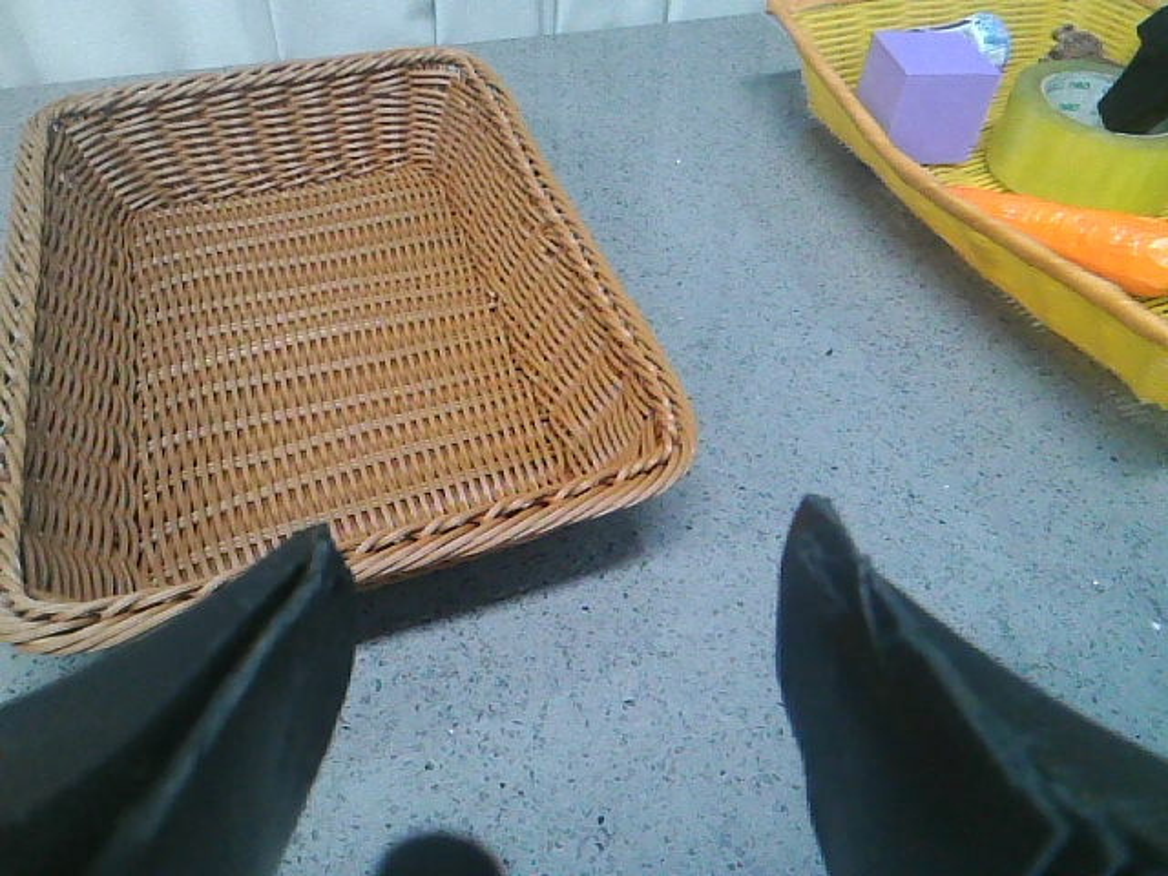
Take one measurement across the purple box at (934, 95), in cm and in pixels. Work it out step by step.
Physical size ≈ 7.7 cm
Edge pixels: (863, 72), (986, 113)
Apparent size = √((986 − 863)² + (113 − 72)²) = 130 px
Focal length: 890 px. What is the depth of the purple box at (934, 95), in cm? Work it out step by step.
Distance = focal length × physical size / apparent size = 890 × 7.7 / 130 = 52.7 cm
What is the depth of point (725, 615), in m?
0.35
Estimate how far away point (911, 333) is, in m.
0.47
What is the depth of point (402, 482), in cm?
37.0
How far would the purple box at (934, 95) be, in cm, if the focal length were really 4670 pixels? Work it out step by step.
Distance = focal length × physical size / apparent size = 4670 × 7.7 / 130 = 276.6 cm
